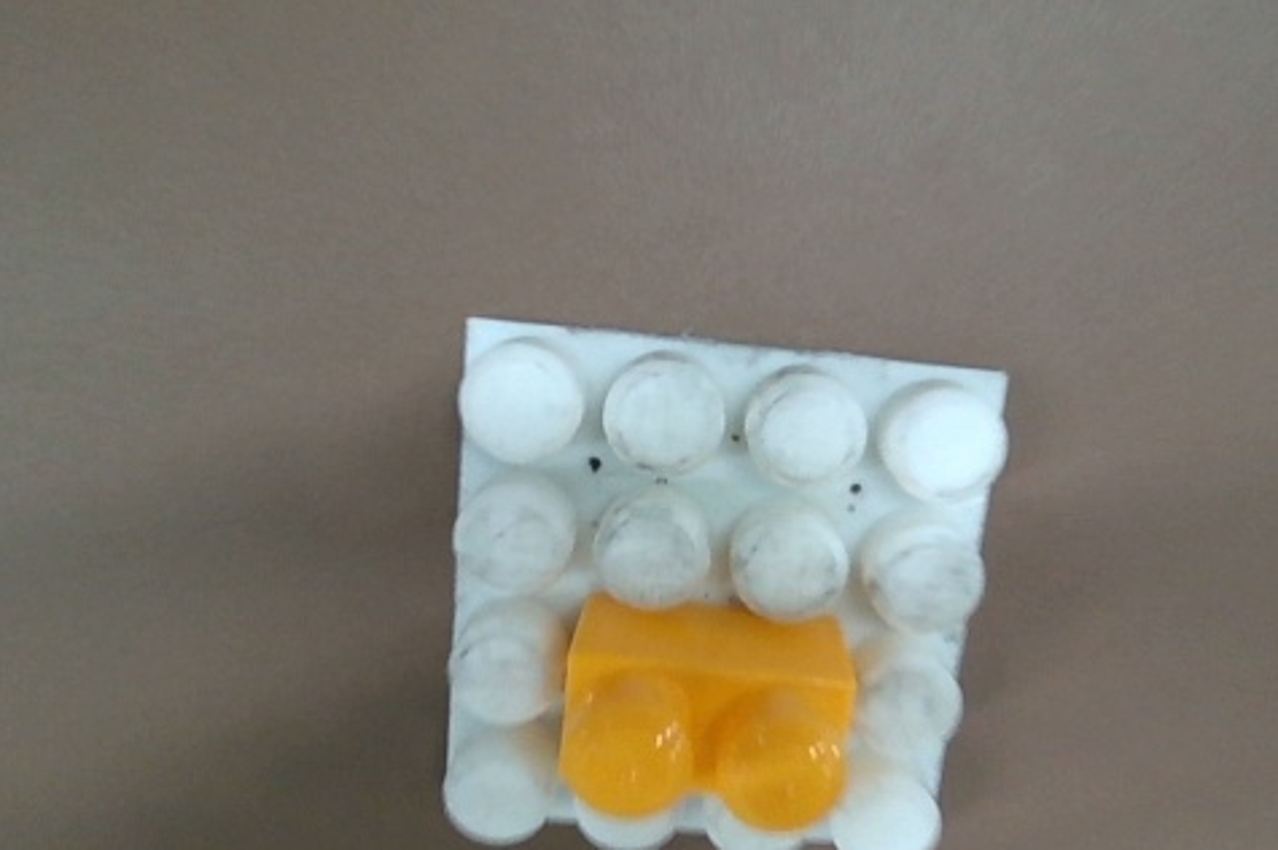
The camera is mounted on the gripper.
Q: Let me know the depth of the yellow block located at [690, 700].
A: 21.1 centimetres
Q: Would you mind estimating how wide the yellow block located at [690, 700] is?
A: 3.9 centimetres
